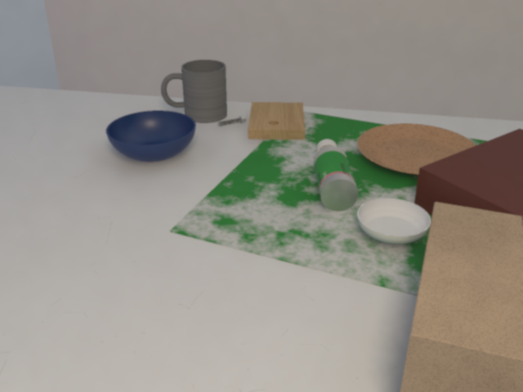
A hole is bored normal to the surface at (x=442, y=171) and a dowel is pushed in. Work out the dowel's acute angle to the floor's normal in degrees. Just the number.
0

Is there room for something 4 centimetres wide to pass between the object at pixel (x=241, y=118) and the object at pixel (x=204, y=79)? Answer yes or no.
no

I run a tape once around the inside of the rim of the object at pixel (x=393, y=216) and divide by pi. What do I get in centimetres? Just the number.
8

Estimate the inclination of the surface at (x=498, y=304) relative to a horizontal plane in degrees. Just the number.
0

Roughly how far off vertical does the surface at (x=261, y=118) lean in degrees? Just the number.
90

